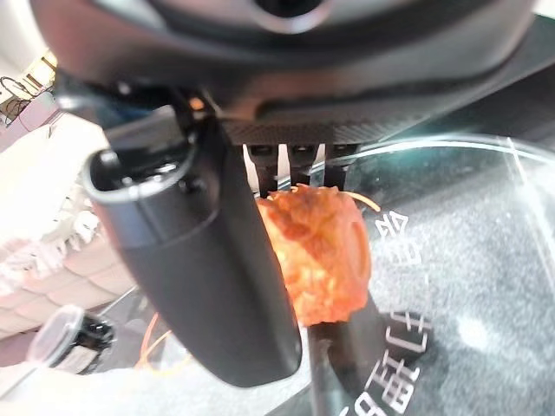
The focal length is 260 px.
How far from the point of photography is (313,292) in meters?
0.116

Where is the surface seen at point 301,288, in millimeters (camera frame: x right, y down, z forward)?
(12, 32, 116)

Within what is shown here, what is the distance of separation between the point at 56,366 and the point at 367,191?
1.203ft

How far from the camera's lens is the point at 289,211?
12.4cm

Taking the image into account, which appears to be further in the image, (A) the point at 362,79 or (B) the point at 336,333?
(B) the point at 336,333

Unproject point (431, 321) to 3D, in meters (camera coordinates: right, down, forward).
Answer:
(0.090, 0.061, 0.150)

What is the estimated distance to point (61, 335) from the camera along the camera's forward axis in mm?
289

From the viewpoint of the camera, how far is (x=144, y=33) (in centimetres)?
4.0

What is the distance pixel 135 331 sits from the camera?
301 millimetres

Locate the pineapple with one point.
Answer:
(316, 255)

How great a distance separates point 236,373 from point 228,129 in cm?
7.5

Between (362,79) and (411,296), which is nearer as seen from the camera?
(362,79)

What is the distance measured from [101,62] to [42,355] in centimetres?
37.0

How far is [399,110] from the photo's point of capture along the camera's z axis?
5.4cm

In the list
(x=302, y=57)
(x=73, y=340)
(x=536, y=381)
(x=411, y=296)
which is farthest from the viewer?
(x=73, y=340)

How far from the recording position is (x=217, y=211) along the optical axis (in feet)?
0.190

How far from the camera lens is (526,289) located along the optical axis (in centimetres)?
13.7

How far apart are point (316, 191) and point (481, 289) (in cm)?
11.3
